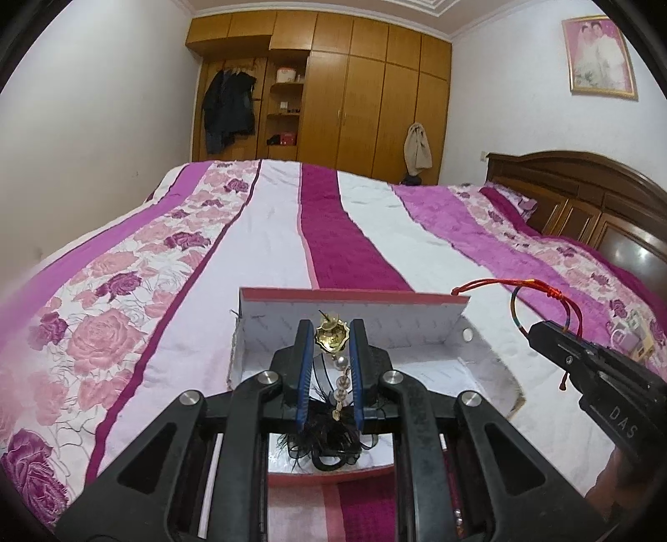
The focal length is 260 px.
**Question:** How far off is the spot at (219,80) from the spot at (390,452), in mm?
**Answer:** 3440 mm

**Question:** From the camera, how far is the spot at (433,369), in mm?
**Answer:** I'd estimate 273 mm.

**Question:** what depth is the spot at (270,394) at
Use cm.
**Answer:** About 7.2 cm.

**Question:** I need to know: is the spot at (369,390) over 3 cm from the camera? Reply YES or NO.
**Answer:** YES.

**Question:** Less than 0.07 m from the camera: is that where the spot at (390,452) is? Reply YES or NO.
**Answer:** NO.

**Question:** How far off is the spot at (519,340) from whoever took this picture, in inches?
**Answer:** Approximately 12.5 in.

